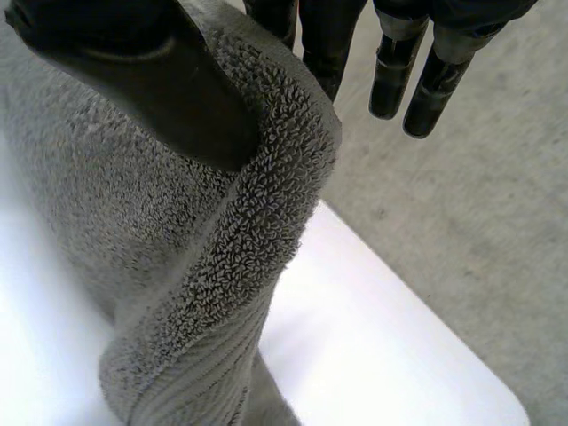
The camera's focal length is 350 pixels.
Prompt: Estimate how far from the lens the surface at x=525, y=49 is. (in cm)
Response: ~58.2 cm

Prompt: Estimate how far from the lens the surface at x=460, y=141 is. (in cm)
Response: ~65.3 cm

Prompt: Estimate how far from the lens the surface at x=518, y=315 is. (in cm)
Response: ~63.6 cm

Prompt: Estimate how far from the lens the surface at x=356, y=205 is. (in cm)
Response: ~78.0 cm

Prompt: Estimate how far from the lens the surface at x=337, y=175 is. (in cm)
Response: ~79.7 cm

Prompt: Estimate how far from the lens the surface at x=46, y=382 is. (in cm)
Response: ~30.5 cm

Prompt: Estimate the camera's range to the surface at x=462, y=233. (in cm)
Response: ~67.1 cm

